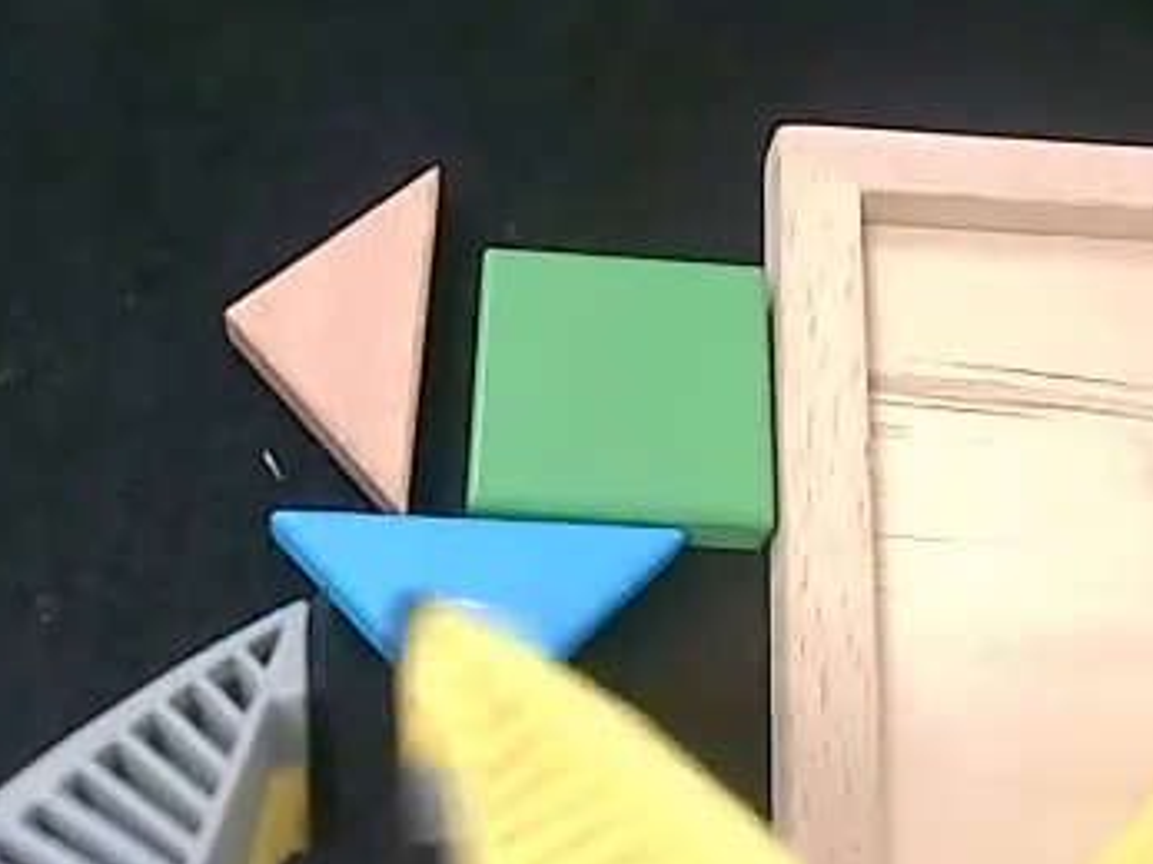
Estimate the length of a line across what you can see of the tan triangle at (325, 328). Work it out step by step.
Real size ≈ 2.5 cm
Edges: (226, 319), (425, 338)
Size in the image = √((425 − 226)² + (338 − 319)²) = 200 px
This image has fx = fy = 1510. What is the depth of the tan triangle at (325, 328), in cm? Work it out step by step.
Distance from the camera = focal length × real size ÷ size in the image = 1510 × 2.5 ÷ 200 = 18.9 cm
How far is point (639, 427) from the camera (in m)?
0.179
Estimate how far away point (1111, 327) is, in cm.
18.9
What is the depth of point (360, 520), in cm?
17.4
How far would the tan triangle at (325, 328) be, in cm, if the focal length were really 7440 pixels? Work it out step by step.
Distance from the camera = focal length × real size ÷ size in the image = 7440 × 2.5 ÷ 200 = 93.0 cm
